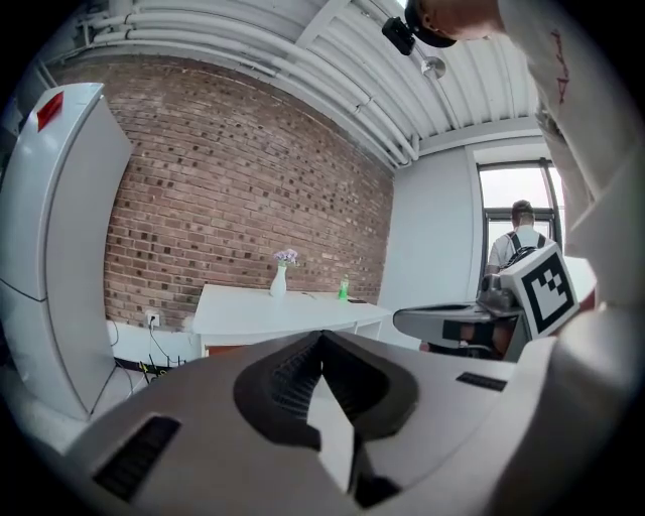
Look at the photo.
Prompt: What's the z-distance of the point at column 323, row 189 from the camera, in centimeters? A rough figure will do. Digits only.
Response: 135

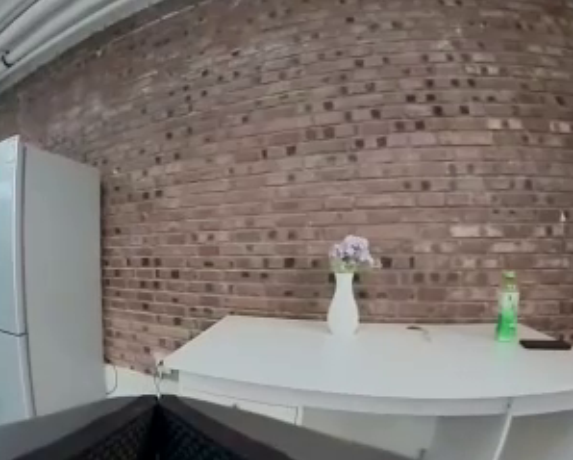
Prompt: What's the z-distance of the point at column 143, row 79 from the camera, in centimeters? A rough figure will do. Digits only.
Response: 139

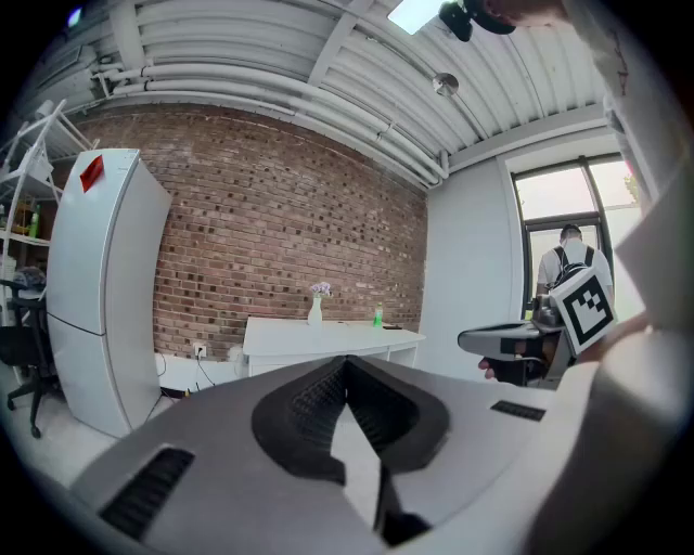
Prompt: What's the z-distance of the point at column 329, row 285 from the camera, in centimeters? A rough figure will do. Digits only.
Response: 117

